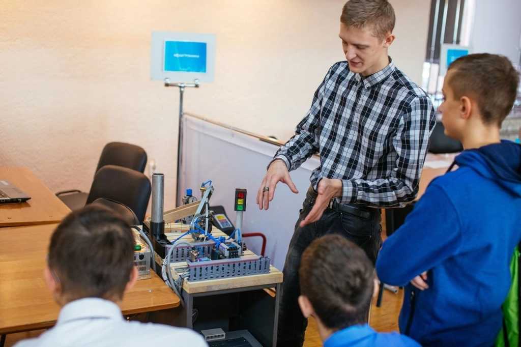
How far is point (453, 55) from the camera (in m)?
5.453
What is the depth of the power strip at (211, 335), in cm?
224.8
